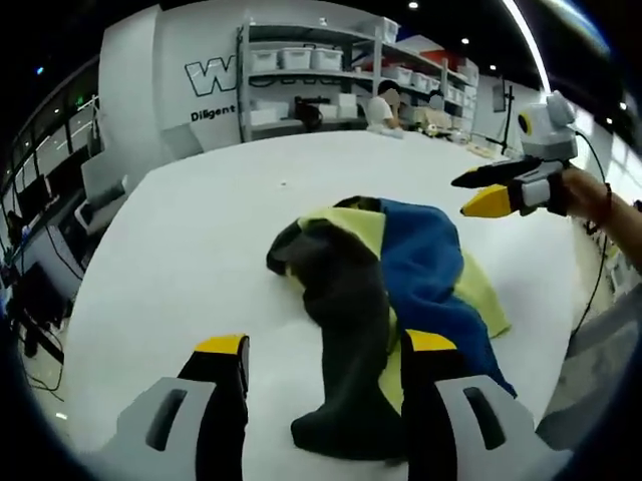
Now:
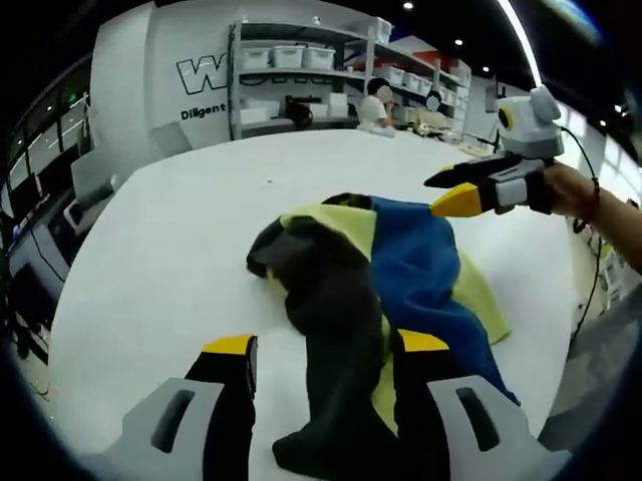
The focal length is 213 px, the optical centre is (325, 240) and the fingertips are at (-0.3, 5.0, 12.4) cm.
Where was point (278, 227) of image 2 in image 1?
[296, 229]
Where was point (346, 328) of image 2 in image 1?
[359, 319]
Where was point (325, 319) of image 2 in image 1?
[339, 312]
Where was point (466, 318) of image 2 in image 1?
[468, 312]
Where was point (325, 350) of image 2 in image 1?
[339, 339]
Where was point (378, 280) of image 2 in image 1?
[387, 277]
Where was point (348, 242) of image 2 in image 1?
[360, 242]
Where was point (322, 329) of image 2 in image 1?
[336, 321]
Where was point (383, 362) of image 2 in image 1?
[390, 351]
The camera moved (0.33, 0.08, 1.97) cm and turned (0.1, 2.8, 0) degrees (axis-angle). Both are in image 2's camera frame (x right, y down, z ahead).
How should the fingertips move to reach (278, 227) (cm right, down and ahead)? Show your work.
Same point in image 1: (296, 229)
Lens distortion: small
With the camera's turn undone = (296, 229) rotated by (-0.1, -2.8, 0) degrees = (285, 229)
Disparity in x = 285 - 278 = 7 px, too small to triangulate
Depth: about 20.4 cm
Right of the camera = (x - centre x) * depth / focal length = (278 - 325) * 20.4 / 213 = -4.5 cm
Down from the camera = (y - centre y) * depth / focal length = (227 - 240) * 20.4 / 213 = -1.2 cm
From the fingertips = (right, down, depth) - fingertips = (-4.5, -1.2, 20.4) - (-0.3, 5.0, 12.4) = (-4.2, -6.2, 8.0) cm
Between the fingers? no
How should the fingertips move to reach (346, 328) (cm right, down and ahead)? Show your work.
Same point in image 1: (359, 319)
Lens distortion: small
With the camera's turn undone = (359, 319) rotated by (-0.1, -2.8, 0) degrees = (348, 319)
Disparity in y = 319 - 328 = -9 px, too small to triangulate
Depth: about 14.0 cm
Right of the camera: about 1.5 cm
Down from the camera: about 6.1 cm
From the fingertips = (right, down, depth) - fingertips = (1.5, 6.1, 14.0) - (-0.3, 5.0, 12.4) = (1.8, 1.1, 1.6) cm
Between the fingers? no
